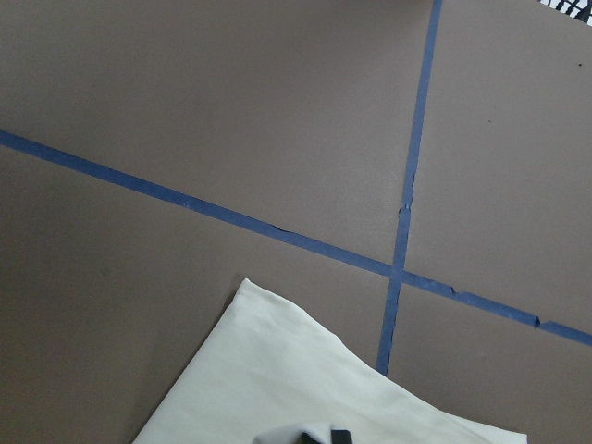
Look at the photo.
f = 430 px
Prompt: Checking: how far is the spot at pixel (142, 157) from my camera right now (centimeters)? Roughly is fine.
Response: 31

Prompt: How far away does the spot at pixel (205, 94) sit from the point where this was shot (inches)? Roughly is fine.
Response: 14

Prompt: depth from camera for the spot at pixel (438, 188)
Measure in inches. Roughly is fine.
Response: 15

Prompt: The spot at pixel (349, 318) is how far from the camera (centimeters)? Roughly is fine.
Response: 31

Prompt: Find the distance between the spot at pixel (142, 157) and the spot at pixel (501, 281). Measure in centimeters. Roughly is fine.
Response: 30

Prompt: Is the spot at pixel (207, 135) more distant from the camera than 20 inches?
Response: no

